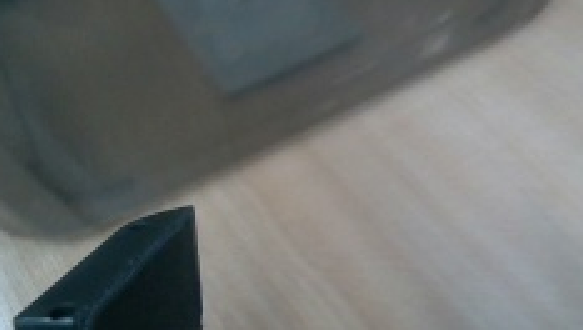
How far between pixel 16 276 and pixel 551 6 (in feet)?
0.625

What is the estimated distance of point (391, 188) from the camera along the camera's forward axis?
153mm

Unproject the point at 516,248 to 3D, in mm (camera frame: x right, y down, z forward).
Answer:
(60, 22, 137)

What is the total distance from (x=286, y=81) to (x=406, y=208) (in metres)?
0.059

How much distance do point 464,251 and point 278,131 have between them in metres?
0.066

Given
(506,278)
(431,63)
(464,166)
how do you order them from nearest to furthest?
1. (506,278)
2. (464,166)
3. (431,63)

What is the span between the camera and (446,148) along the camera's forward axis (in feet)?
0.522

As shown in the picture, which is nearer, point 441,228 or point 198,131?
point 441,228

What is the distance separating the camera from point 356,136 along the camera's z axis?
6.50 inches

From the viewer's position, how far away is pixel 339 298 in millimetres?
135

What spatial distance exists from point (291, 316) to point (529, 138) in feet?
0.289

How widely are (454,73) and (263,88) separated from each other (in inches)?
2.43

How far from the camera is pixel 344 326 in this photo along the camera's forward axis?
131mm

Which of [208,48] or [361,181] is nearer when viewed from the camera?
[361,181]

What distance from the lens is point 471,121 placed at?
0.164m

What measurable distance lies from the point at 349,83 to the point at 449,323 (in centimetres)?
8.2

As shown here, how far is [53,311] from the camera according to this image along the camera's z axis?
64mm

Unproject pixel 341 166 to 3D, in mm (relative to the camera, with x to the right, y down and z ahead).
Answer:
(15, 0, 159)

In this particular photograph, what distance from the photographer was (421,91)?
0.173 meters

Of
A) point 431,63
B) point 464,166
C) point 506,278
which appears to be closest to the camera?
point 506,278

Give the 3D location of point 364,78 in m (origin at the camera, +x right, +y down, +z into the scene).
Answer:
(0.024, -0.027, 0.175)

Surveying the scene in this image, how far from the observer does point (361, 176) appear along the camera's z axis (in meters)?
0.156

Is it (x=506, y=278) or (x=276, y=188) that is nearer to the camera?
(x=506, y=278)
